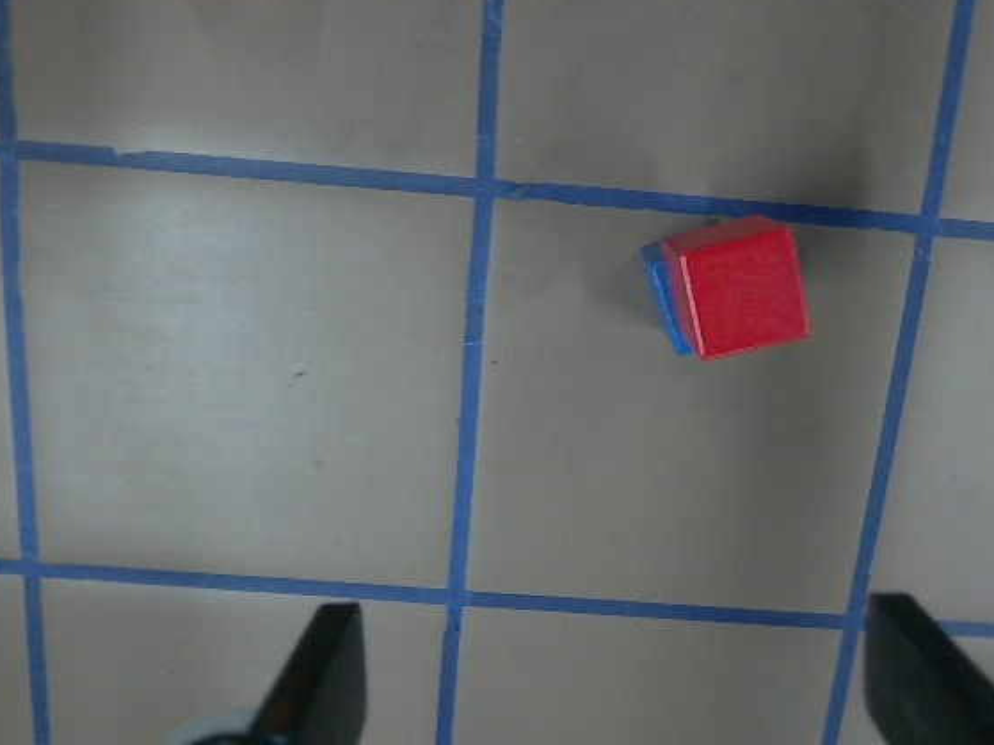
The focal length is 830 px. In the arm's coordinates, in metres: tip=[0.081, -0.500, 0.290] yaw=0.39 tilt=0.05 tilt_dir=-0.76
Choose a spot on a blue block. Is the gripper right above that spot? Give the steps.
Blue block: pixel (655, 292)
Where the gripper would land: (559, 338)
Gap right in the picture ≈ 0.047 m
Gap up in the picture ≈ 0.029 m
Picture right, in the arm's axes = (cos(yaw), sin(yaw)) = (cos(0.39), sin(0.39)) = (0.925, 0.380)
Picture up, in the arm's axes = (-sin(yaw), cos(yaw)) = (-0.380, 0.925)
Move = gap right · picture right + gap up · picture up = 0.047 · (0.925, 0.380) + 0.029 · (-0.380, 0.925) = (0.032, 0.045) m
New position = tip + move = (0.081, -0.500) + (0.032, 0.045) = (0.113, -0.455) m
Distance to move = √(0.032² + 0.045²) = 0.055 m
Lined up (within 0.02 m)? 0.055 ≥ 0.02, so no
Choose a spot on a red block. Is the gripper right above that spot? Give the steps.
Red block: pixel (742, 288)
Where the gripper would land: (559, 338)
Gap right in the picture ≈ 0.076 m
Gap up in the picture ≈ 0.037 m
Picture right, in the arm's axes = (cos(yaw), sin(yaw)) = (cos(0.39), sin(0.39)) = (0.925, 0.380)
Picture up, in the arm's axes = (-sin(yaw), cos(yaw)) = (-0.380, 0.925)
Move = gap right · picture right + gap up · picture up = 0.076 · (0.925, 0.380) + 0.037 · (-0.380, 0.925) = (0.056, 0.063) m
New position = tip + move = (0.081, -0.500) + (0.056, 0.063) = (0.137, -0.437) m
Distance to move = √(0.056² + 0.063²) = 0.084 m
Lined up (within 0.02 m)? 0.084 ≥ 0.02, so no
